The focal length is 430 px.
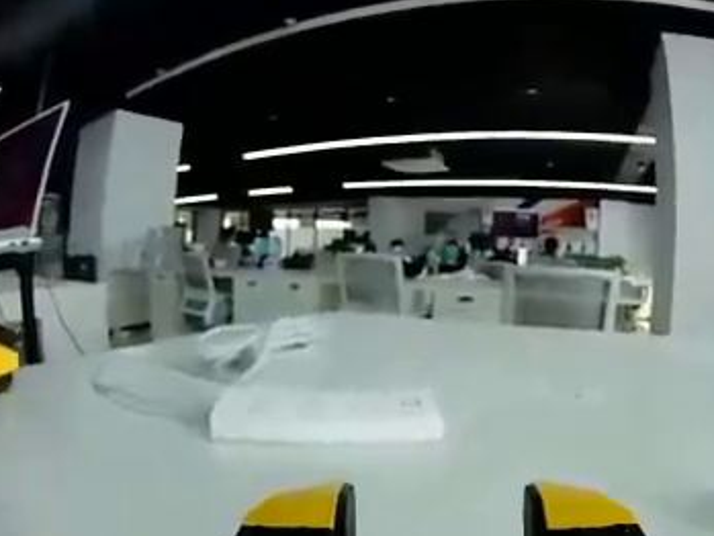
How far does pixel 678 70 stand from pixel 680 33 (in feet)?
1.265

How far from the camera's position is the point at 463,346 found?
751 millimetres

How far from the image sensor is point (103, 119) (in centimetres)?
419.1

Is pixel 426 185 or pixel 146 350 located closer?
pixel 146 350

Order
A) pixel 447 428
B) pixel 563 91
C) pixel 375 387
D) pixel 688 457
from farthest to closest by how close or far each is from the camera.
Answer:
pixel 563 91
pixel 375 387
pixel 447 428
pixel 688 457

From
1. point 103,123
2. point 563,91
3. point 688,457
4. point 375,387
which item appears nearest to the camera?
point 688,457

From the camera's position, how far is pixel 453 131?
14.099 ft

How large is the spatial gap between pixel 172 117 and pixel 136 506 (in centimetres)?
524.3

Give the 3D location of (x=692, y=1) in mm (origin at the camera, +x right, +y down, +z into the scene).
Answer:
(1825, -1659, 1607)

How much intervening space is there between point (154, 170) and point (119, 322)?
5.559 ft

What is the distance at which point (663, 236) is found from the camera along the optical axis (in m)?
2.111

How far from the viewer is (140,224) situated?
4351 millimetres

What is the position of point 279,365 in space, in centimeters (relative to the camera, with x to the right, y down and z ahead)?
(-11.4, 13.6, 60.5)

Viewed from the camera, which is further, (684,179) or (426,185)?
(426,185)

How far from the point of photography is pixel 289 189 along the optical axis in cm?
493.9

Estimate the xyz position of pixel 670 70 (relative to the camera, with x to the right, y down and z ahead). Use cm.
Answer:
(176.0, -123.8, 187.9)

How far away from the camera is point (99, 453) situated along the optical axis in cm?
29.6

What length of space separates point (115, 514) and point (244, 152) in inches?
207.83

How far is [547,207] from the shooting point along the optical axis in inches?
165.29

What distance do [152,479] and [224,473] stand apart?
0.187ft

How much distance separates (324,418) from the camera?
35.7 centimetres

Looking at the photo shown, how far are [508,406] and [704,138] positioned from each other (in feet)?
7.791
